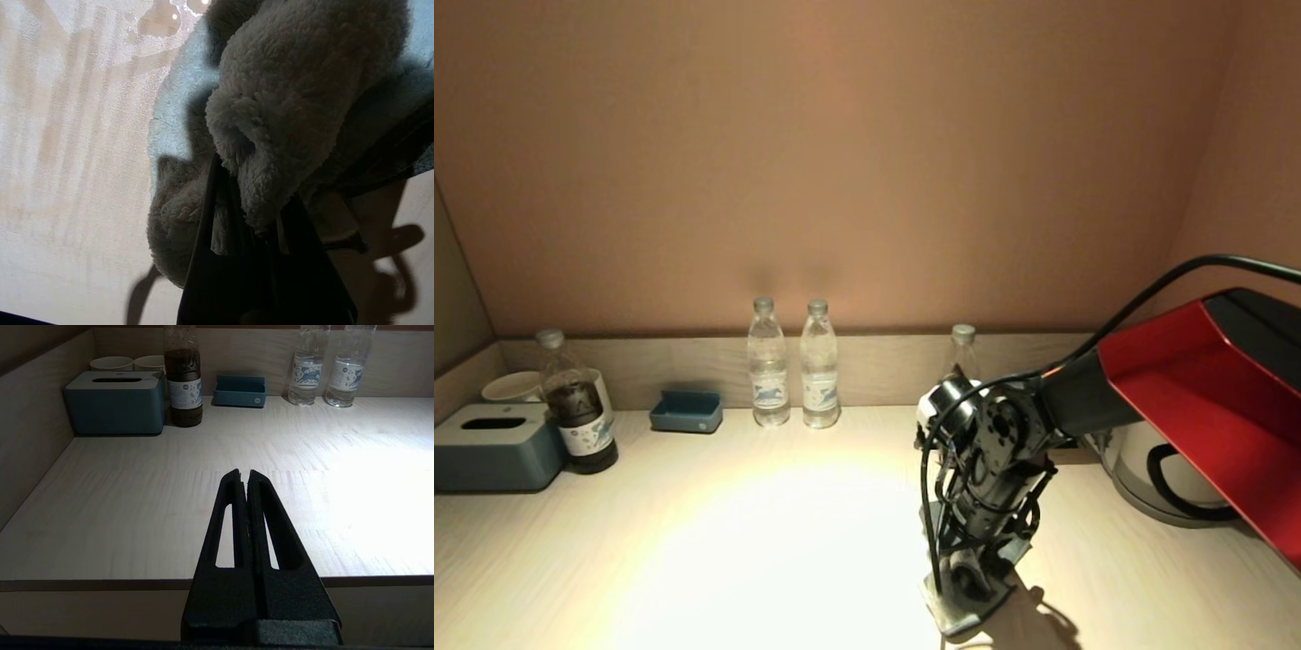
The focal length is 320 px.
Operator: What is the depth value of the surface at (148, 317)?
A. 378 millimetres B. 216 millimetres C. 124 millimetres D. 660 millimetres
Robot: B
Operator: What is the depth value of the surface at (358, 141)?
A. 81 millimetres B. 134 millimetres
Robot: B
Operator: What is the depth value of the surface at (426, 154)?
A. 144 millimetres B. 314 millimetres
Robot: A
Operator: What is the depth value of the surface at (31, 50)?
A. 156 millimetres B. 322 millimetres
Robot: A
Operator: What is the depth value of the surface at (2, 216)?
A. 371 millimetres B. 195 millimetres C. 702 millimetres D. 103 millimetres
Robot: B
